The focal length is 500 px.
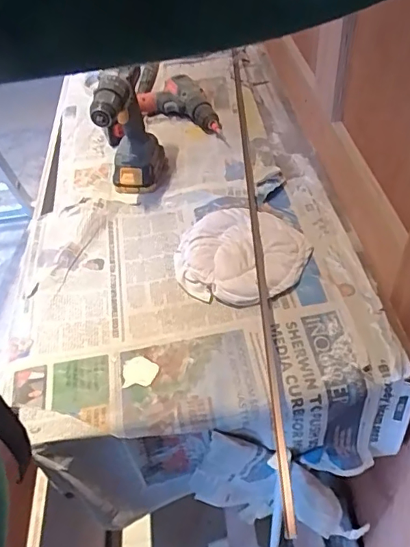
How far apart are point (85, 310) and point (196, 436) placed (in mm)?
236

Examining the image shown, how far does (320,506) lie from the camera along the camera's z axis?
0.767m

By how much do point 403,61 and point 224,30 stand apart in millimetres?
465

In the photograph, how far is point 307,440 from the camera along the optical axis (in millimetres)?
676

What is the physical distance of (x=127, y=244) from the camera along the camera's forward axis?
0.809m

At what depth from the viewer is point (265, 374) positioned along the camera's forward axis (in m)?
0.643

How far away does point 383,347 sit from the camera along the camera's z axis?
2.099 ft

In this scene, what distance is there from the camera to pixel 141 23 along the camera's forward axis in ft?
0.753

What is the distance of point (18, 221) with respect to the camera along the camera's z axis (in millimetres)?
1917

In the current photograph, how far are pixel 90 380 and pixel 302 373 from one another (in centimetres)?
27.1

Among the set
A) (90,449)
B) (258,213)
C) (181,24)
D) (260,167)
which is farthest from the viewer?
(260,167)

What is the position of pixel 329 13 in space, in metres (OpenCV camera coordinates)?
(0.056, -0.118, 0.219)

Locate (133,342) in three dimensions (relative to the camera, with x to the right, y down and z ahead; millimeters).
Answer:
(-97, 94, 689)

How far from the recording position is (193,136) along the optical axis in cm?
99.1

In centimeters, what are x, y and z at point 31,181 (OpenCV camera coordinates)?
(-73.4, -39.0, 210.6)

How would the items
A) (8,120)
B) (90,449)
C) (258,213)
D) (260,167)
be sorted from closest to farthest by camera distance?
(90,449) → (258,213) → (260,167) → (8,120)

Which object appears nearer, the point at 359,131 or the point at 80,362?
the point at 80,362

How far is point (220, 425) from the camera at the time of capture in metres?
0.618

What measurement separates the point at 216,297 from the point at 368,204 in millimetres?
274

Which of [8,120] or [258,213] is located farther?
[8,120]

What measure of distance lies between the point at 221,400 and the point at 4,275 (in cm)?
143.3

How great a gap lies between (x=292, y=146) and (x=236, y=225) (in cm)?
25.5

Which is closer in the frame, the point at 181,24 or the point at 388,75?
the point at 181,24
